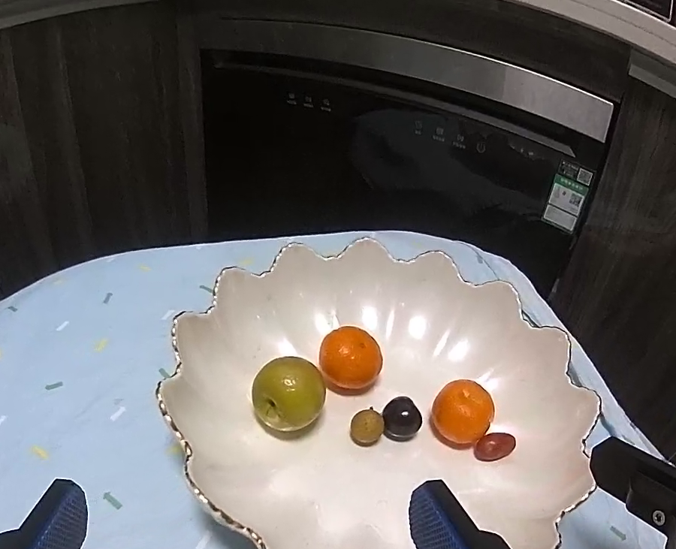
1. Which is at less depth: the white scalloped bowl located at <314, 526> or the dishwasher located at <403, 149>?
white scalloped bowl
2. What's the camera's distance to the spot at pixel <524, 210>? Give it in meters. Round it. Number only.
0.55
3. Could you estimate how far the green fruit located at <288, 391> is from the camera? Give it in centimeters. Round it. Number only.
27
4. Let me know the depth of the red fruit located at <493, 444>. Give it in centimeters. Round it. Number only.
29
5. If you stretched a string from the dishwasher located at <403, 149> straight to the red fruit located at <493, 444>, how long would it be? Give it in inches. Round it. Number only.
16
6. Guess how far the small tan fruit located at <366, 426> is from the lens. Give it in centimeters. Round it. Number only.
28
